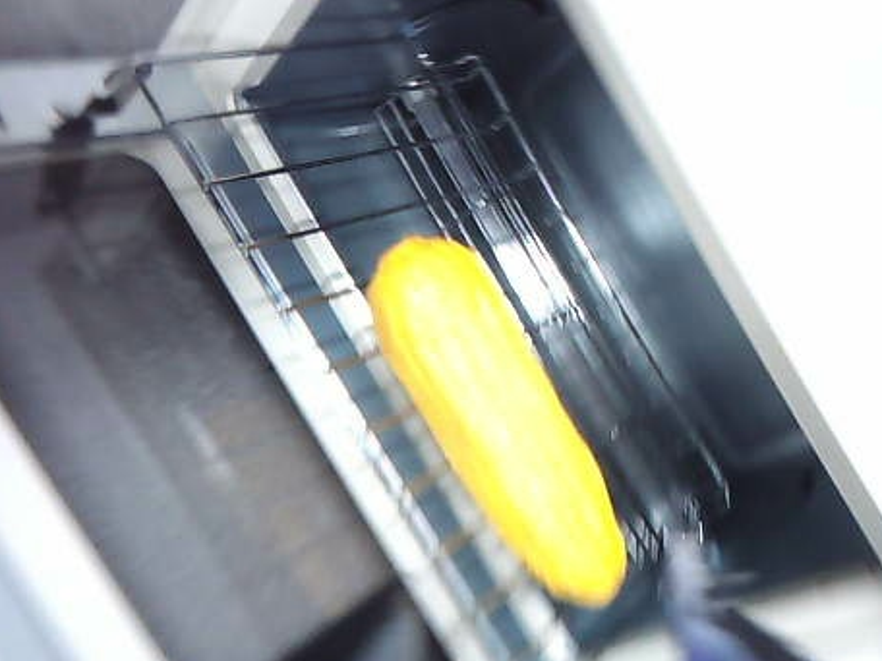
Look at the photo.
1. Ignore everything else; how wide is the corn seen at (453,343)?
4.2 centimeters
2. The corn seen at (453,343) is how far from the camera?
27.4 centimeters
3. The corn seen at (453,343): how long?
13.7 centimeters
